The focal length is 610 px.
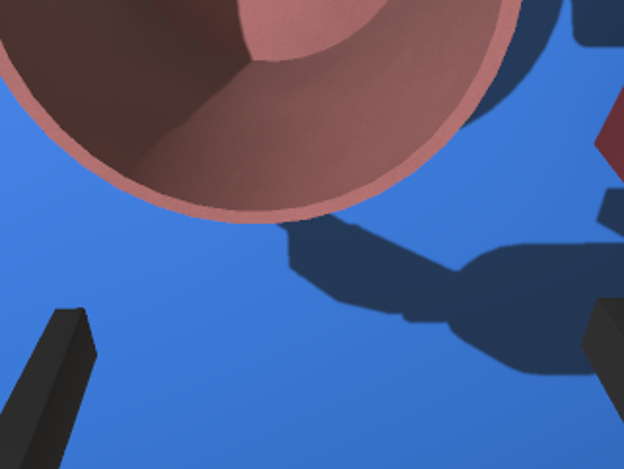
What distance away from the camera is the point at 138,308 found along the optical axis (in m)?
0.238

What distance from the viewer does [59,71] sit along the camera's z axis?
11.1 cm

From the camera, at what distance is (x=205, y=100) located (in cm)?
14.7

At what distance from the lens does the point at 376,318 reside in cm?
24.3

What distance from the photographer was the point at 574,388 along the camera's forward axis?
0.891 feet

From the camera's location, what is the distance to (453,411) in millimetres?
281
